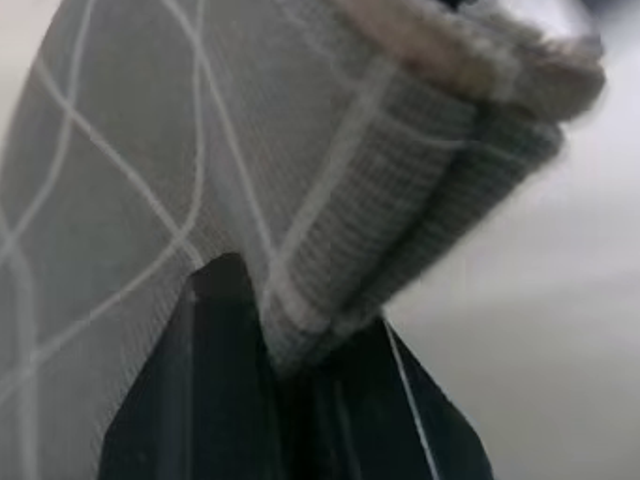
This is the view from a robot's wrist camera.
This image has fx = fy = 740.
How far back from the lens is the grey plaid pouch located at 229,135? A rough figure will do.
About 0.09 m.

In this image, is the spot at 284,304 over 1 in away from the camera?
Yes.

